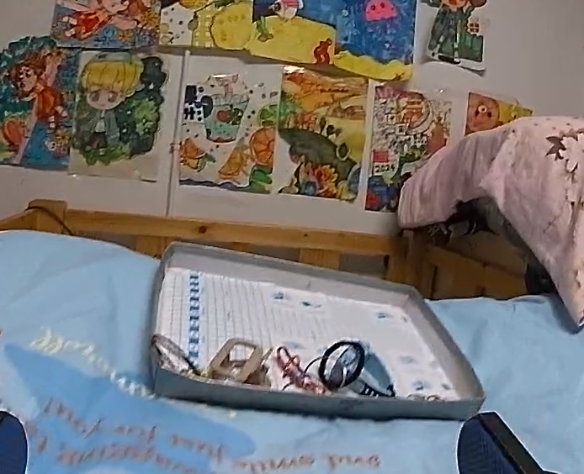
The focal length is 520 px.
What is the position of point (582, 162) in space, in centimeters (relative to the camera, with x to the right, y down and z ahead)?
(53.6, -14.3, 84.1)

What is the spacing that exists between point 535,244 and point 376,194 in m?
0.702

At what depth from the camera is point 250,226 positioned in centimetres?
144.6

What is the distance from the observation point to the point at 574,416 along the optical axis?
0.456 meters

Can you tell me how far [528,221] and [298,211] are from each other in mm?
737

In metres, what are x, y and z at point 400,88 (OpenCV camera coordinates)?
(0.330, -0.448, 1.502)

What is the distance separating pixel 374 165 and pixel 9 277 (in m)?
1.181

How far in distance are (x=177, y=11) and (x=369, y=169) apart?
28.40 inches

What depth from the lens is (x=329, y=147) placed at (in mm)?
1488

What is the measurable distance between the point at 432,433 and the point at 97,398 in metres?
0.308

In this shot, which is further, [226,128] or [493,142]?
[226,128]

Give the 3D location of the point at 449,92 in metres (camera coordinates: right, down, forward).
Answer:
(0.498, -0.456, 1.533)

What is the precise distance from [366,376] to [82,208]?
1104 mm

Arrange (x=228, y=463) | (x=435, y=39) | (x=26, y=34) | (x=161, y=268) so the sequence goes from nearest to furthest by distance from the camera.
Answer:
(x=228, y=463) → (x=161, y=268) → (x=26, y=34) → (x=435, y=39)

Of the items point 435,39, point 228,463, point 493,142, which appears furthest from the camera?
point 435,39

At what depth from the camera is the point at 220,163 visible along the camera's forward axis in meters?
1.437

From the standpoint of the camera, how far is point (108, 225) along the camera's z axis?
4.484 ft

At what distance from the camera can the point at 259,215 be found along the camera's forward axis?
148.1 cm

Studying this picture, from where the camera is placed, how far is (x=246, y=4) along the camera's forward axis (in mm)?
1383

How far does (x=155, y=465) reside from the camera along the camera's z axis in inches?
12.08

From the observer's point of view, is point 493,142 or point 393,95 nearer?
point 493,142

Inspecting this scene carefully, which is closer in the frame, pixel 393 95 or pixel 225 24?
pixel 225 24

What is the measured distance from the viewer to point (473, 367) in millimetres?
620
